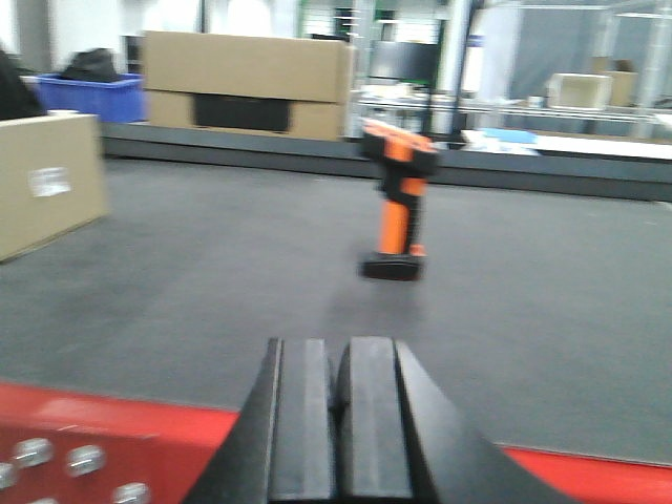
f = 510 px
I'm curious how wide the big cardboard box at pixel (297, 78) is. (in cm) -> Just about 22 cm.
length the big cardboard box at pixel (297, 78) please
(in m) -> My estimate is 0.49 m.
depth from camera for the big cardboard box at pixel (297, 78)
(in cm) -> It's about 119 cm away.
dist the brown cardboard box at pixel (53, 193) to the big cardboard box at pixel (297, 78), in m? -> It comes to 0.66 m.
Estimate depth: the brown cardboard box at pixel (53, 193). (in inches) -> Its depth is about 26 in.
